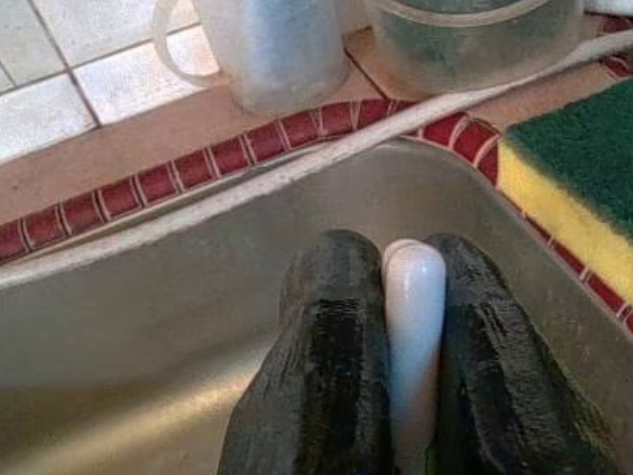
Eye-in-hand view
**Which is the closer of the two, the spot at [61, 167] or the white handle seen at [415, 318]?**
Should be the white handle seen at [415, 318].

**Distance from camera to the spot at [462, 125] minus distance to the spot at [406, 376]: what is it? (Unit: cm)**
The spot at [462, 125] sits 20.3cm further back.

**Can you tell if the spot at [549, 251] is closer to the camera than the spot at [404, 67]? (yes/no)**
Yes.

**What's the z-distance of the spot at [342, 295] from the camera? (Unit: cm)**
Somewhere near 7.7cm.

**At what distance from the camera does the spot at [456, 355] appear? (Unit: cm)**
Around 7.0cm.

**Based on this photo, what's the distance between the white handle seen at [415, 318] and the spot at [462, 125]? (Unit: cm)**
Looks like 22.0cm.

